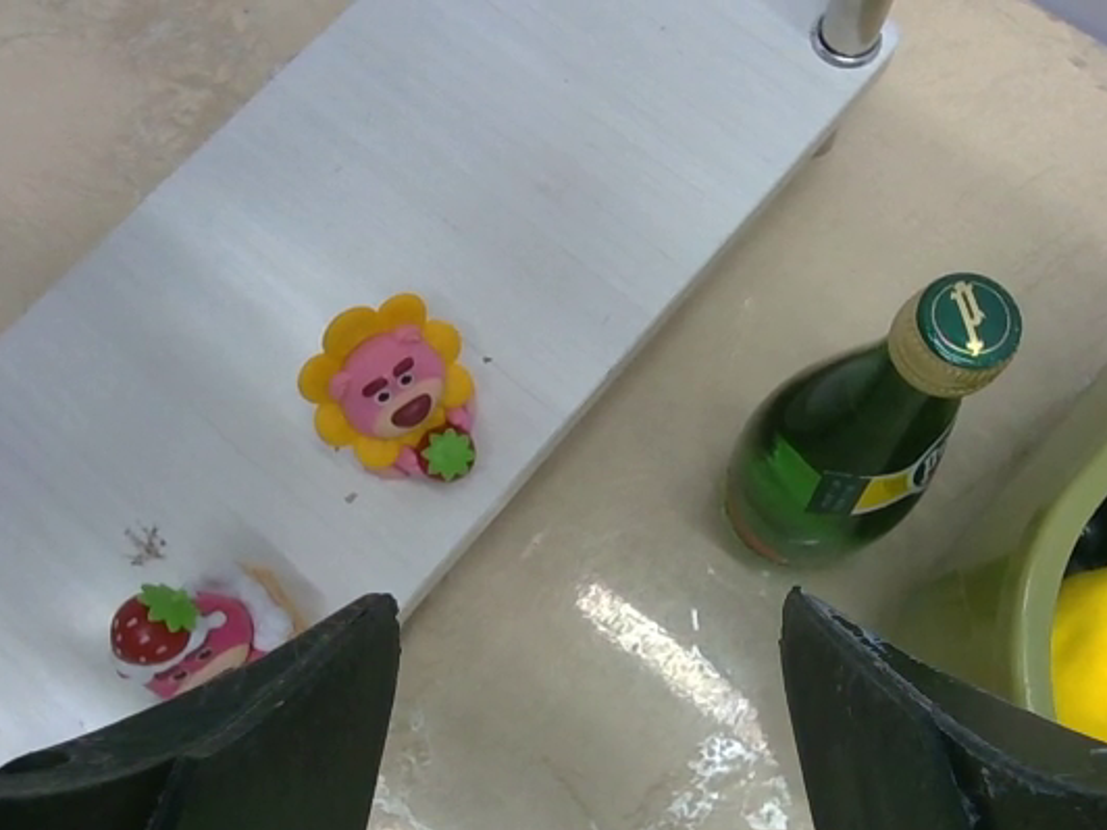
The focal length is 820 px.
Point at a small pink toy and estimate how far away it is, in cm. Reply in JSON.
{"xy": [177, 639], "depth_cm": 23.4}
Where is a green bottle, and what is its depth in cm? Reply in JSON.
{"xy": [835, 458], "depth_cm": 25.4}
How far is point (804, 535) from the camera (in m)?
0.30
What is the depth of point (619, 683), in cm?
35.7
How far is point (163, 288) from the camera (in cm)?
32.9
